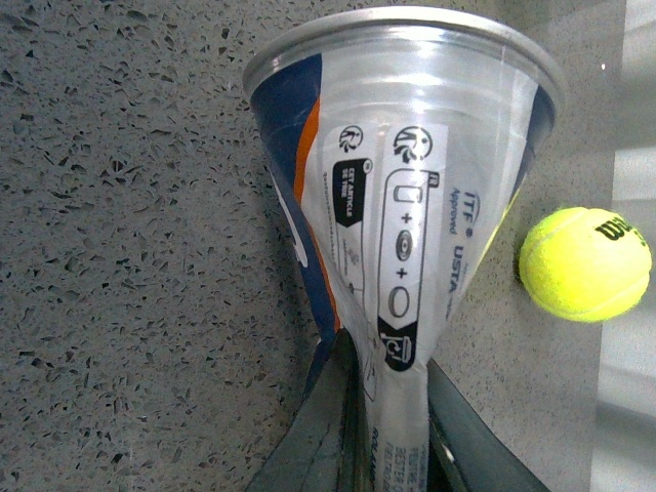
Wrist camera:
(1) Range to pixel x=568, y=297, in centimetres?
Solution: Pixel x=568, y=297 sits about 21.5 centimetres away.
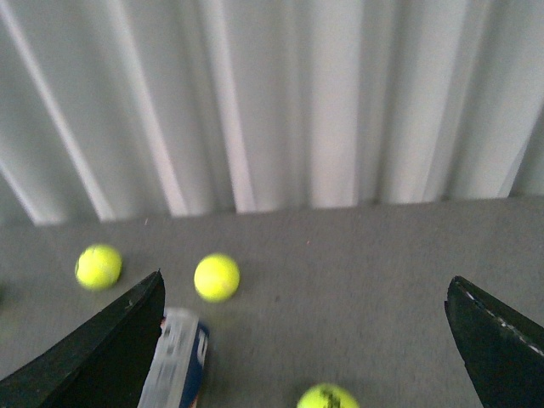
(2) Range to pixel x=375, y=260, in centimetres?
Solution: Pixel x=375, y=260 sits about 57.6 centimetres away.
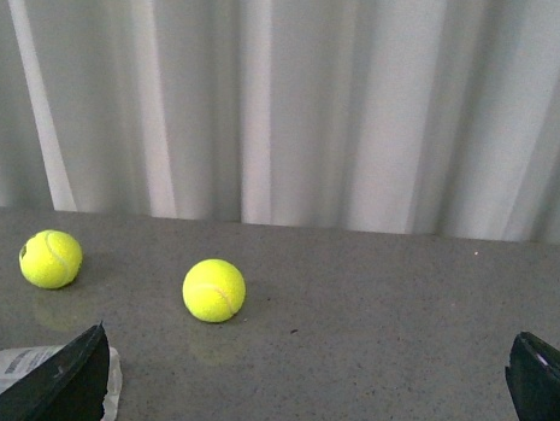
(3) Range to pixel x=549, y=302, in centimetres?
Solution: Pixel x=549, y=302 sits about 57.8 centimetres away.
